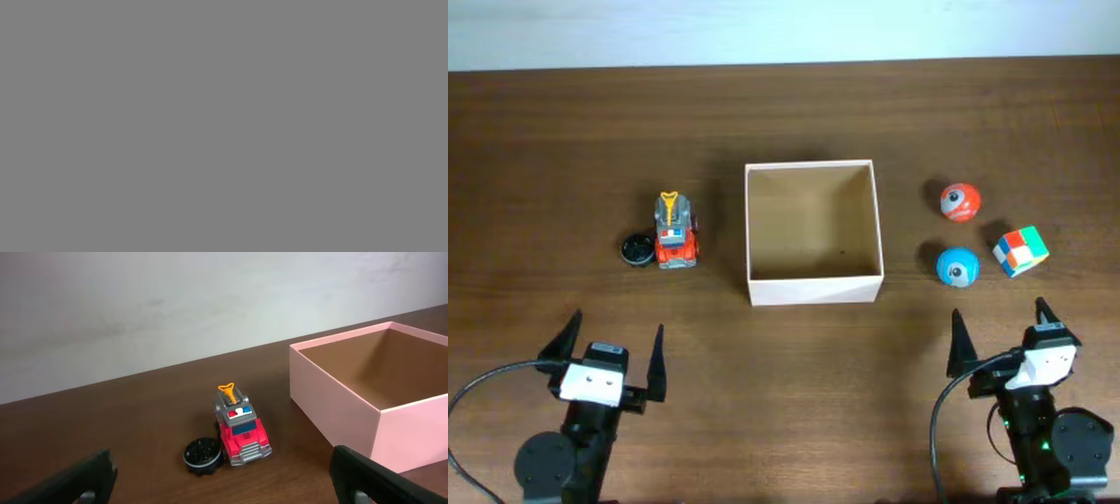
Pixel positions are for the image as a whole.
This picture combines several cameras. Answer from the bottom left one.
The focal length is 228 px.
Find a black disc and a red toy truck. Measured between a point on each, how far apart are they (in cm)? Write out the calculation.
Black disc: pixel (203, 455), depth ~ 30.3 cm
Red toy truck: pixel (239, 430), depth ~ 28.6 cm
Offset in the image plane ~ 6.0 cm
Depth offset = 30.3 - 28.6 = 1.7 cm
Total distance = sqrt(offset in the image plane**2 + depth offset**2) = sqrt(6.0**2 + 1.7**2) = 6.2 cm
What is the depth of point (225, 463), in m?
0.31
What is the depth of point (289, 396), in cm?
42.0
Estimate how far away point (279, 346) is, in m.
0.62
